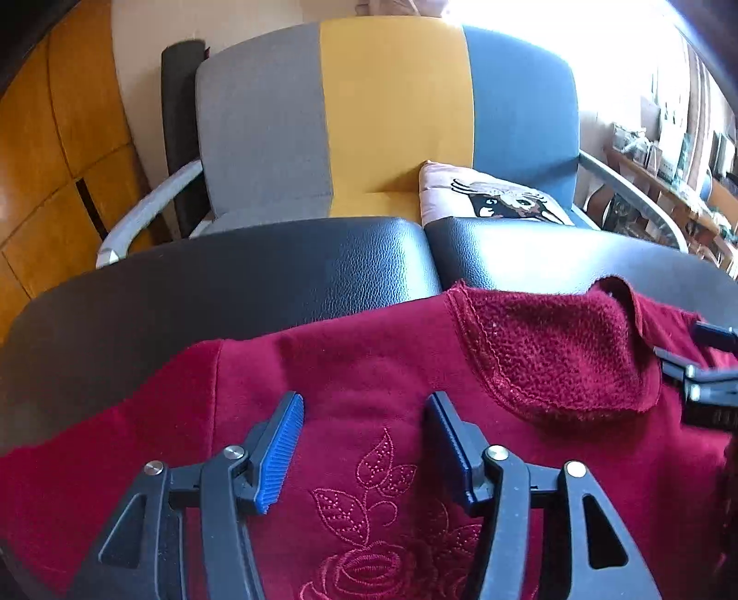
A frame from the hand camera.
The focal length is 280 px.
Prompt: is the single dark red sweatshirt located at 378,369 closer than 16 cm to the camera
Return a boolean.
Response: true

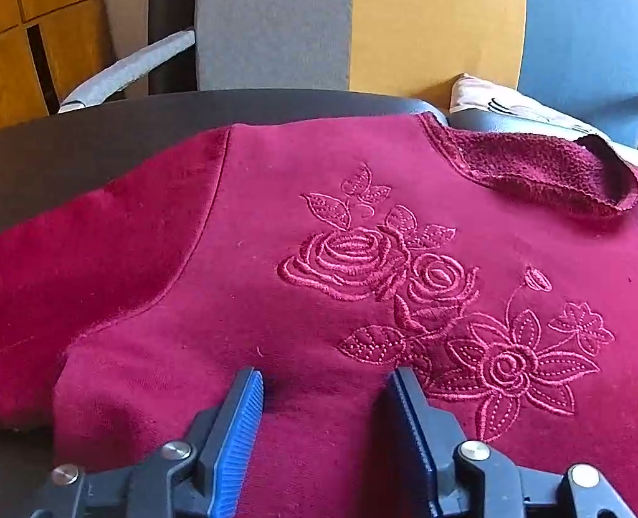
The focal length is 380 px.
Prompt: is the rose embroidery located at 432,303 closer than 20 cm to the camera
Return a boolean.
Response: true

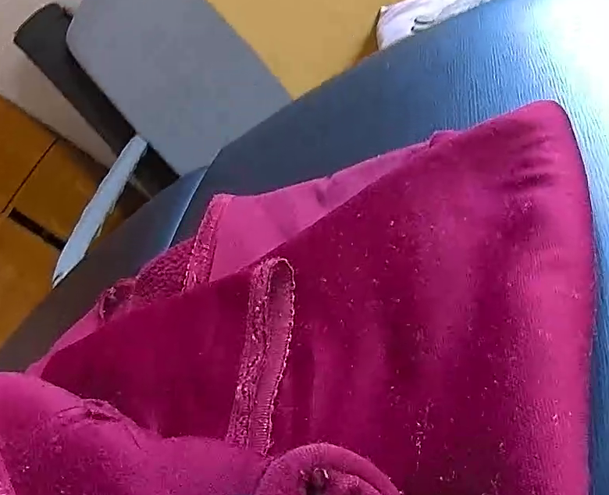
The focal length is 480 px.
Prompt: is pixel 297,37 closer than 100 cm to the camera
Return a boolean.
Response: true

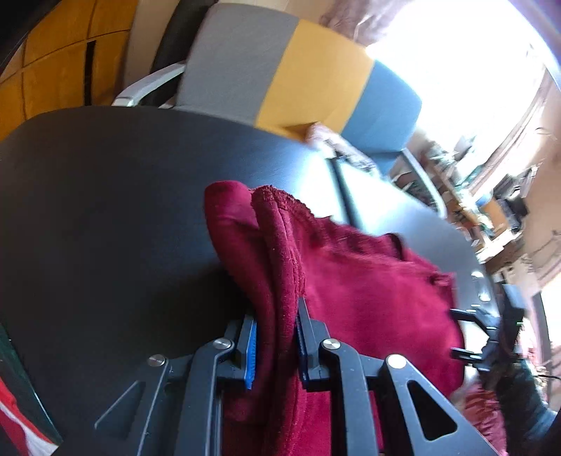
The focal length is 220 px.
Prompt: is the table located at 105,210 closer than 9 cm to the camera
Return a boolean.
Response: false

